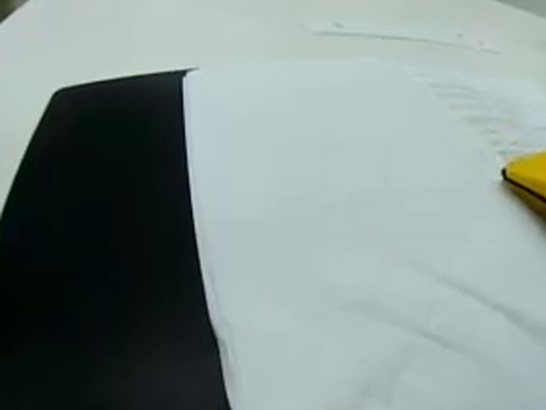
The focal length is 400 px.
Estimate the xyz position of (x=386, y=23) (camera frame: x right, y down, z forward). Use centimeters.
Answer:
(14.6, -25.3, 49.1)

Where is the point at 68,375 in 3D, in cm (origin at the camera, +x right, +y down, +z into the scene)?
(-7.8, 6.0, 12.5)

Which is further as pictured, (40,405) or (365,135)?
(365,135)

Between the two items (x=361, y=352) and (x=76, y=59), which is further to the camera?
(x=76, y=59)

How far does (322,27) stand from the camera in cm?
43.4

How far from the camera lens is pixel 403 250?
0.566 feet

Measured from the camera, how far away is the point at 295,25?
0.432 m

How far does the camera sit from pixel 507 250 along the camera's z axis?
0.571 feet

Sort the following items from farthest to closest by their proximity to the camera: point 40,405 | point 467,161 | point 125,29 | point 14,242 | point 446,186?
1. point 125,29
2. point 467,161
3. point 446,186
4. point 14,242
5. point 40,405

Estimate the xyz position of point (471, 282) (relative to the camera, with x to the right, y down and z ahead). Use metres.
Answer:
(0.087, 0.033, 0.158)

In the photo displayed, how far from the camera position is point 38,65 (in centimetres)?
34.1

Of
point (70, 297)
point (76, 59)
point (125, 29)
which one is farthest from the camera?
point (125, 29)

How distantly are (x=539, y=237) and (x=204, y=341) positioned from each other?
18.0 centimetres

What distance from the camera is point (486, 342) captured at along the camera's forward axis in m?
0.135

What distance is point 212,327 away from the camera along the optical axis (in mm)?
144

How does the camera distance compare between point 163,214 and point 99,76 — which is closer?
point 163,214

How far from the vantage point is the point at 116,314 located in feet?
0.479

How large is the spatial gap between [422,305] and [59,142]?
0.234 metres

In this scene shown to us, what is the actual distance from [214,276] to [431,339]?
0.090 m

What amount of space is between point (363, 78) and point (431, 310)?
223mm

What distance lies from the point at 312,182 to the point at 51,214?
0.139 metres

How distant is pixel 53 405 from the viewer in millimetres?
115

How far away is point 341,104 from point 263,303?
0.173 meters
